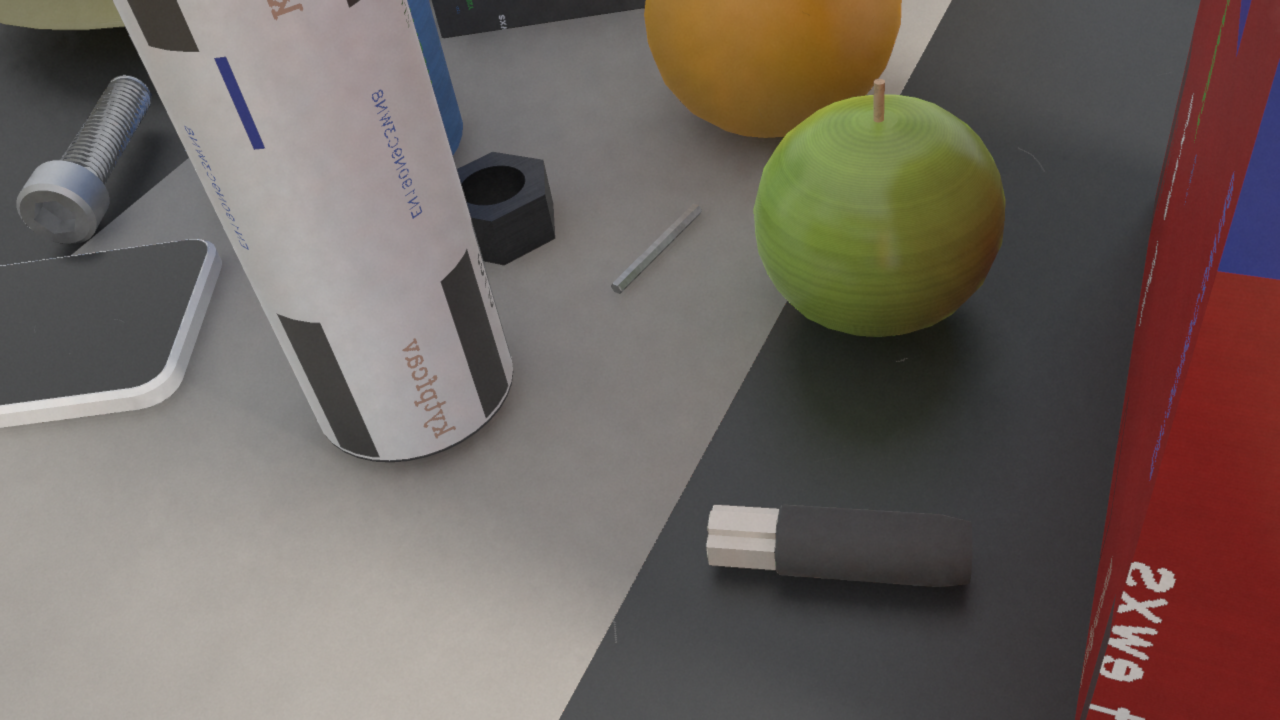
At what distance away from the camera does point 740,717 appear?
0.733 feet

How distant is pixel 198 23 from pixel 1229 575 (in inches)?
7.30

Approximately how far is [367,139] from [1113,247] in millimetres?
204

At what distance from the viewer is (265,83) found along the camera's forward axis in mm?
206

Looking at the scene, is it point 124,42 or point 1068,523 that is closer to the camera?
point 1068,523

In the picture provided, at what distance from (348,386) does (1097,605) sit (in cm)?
16.8

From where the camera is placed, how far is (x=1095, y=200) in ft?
1.063

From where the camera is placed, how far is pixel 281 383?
313 millimetres

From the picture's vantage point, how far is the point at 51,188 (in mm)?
360

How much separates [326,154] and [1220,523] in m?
0.167

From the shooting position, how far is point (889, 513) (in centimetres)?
23.9

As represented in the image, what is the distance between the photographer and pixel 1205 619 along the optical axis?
6.10 inches

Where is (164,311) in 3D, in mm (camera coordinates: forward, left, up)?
(330, 140, 14)

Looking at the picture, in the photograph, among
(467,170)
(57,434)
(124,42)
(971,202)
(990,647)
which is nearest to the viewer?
(990,647)

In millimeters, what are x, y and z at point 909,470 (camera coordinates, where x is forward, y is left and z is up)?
(262, -63, -26)

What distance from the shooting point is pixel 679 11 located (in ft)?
1.076

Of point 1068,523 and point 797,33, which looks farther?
point 797,33
